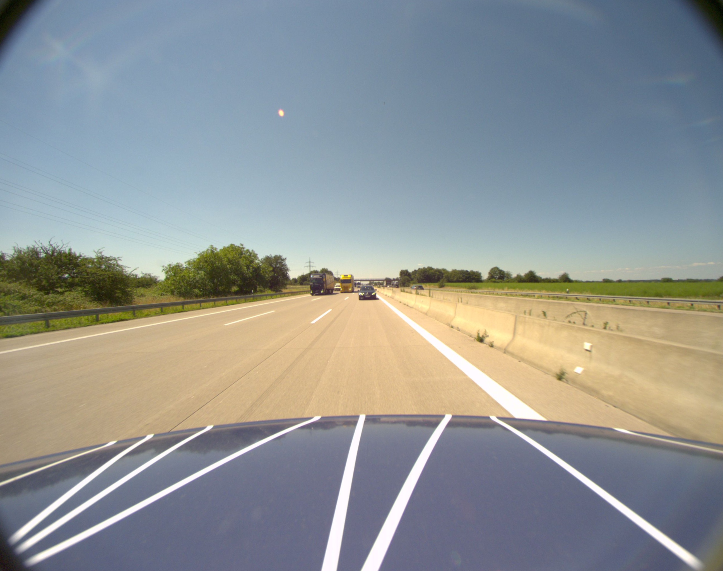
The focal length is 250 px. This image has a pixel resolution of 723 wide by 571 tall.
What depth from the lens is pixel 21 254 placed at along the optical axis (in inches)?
825

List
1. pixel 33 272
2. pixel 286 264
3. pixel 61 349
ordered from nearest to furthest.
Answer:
1. pixel 61 349
2. pixel 33 272
3. pixel 286 264

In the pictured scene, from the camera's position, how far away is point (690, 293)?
32.3 metres

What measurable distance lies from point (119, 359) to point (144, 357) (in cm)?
52

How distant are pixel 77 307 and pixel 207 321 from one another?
1401cm

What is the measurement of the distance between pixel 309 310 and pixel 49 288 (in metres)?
20.6

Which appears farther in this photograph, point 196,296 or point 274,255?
point 274,255

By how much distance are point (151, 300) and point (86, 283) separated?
4.91 metres

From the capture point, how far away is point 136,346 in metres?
7.71

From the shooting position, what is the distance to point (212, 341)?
26.6 ft

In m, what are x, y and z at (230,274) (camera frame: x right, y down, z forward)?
(-19.39, -2.09, 37.28)

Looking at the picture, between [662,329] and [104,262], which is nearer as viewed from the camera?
[662,329]

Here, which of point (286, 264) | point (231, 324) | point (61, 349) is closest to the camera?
point (61, 349)

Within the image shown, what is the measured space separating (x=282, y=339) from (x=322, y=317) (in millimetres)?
5367

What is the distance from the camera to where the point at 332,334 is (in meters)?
8.73

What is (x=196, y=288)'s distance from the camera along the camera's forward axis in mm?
35756

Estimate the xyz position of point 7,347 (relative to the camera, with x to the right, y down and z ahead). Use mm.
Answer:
(-11497, 1907, 8203)

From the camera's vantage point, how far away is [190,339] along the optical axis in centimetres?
846

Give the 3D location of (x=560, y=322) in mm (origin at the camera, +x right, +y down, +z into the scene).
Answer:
(5410, 923, 6949)

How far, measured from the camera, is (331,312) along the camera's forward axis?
15.4m

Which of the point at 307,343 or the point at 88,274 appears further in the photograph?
the point at 88,274

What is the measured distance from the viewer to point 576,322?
6.39 m

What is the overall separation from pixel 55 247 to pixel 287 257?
127 feet
